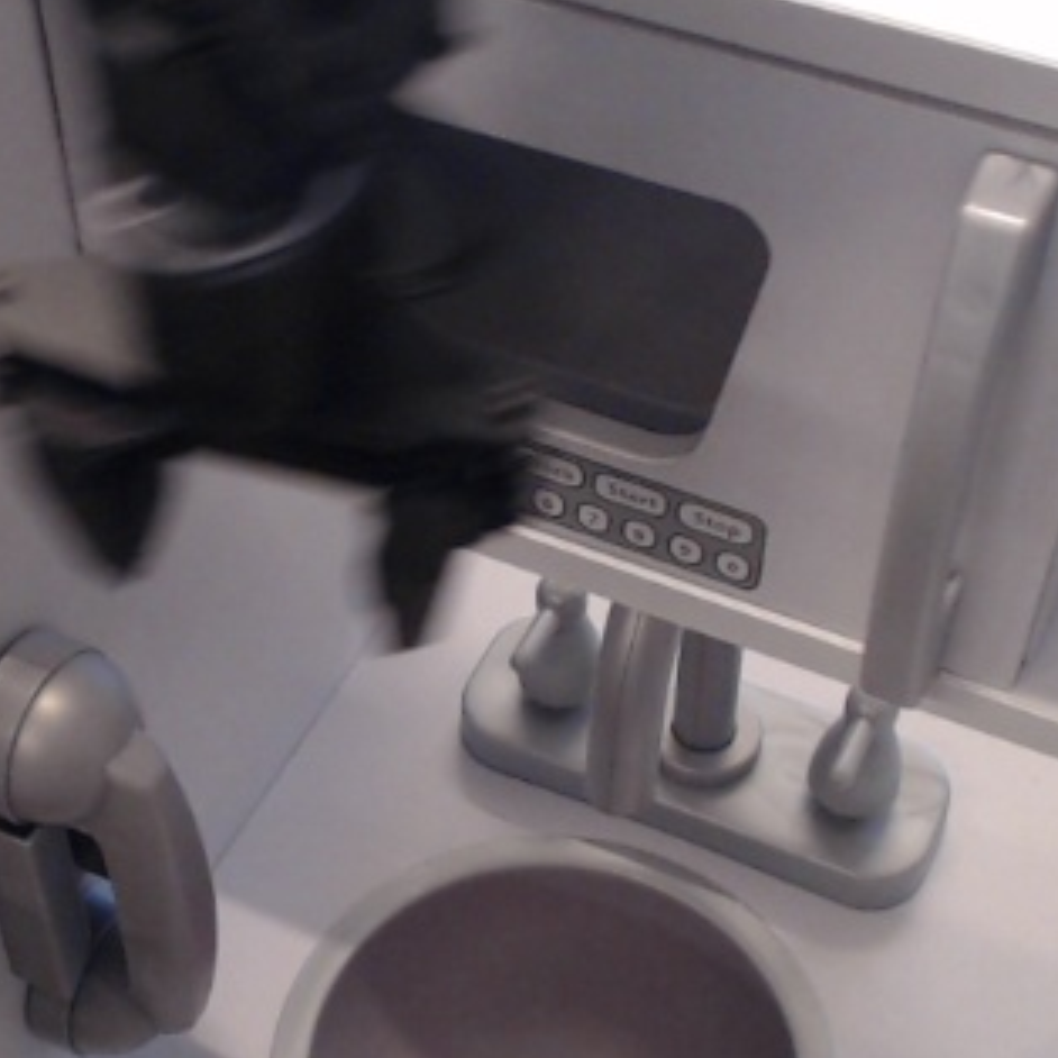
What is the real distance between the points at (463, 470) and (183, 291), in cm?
5.9
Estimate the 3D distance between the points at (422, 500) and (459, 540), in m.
0.01
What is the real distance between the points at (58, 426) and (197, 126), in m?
0.09
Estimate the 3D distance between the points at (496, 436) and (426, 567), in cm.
3.2
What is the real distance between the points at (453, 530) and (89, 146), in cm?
9.2
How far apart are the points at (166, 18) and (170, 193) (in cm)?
3.2
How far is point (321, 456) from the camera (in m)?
0.36
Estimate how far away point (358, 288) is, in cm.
35.1
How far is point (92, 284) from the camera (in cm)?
35.3
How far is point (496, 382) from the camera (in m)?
0.34
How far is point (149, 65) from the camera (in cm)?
27.8
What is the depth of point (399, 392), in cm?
33.9
